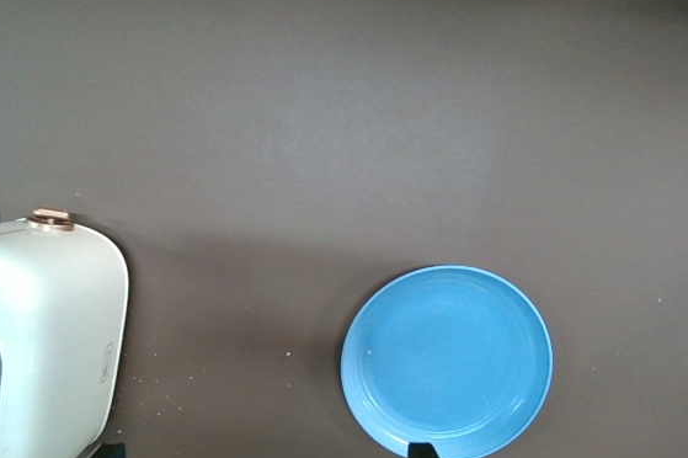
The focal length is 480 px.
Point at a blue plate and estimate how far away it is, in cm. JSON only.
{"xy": [446, 360], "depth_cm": 47.0}
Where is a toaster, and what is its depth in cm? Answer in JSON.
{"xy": [19, 304], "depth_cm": 31.1}
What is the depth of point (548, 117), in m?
0.433
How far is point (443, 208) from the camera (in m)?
0.451
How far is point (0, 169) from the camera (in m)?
0.459
